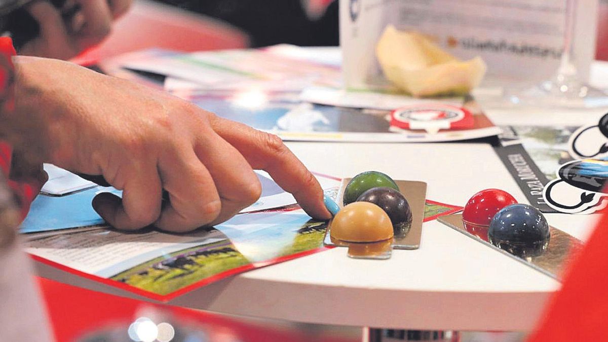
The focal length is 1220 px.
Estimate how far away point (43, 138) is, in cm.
64.2
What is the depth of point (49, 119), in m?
0.637
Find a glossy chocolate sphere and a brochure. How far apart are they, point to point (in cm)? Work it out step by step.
Glossy chocolate sphere: pixel (520, 230), depth ≈ 64.0 cm
Brochure: pixel (184, 252), depth ≈ 62.9 cm
Gap in the image plane ≈ 17.5 cm
Depth gap = 64.0 - 62.9 = 1.1 cm
Straight-line distance = √(gap in the image plane² + depth gap²) = √(17.5² + 1.1²) = 17.5 cm
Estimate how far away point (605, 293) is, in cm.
43.6
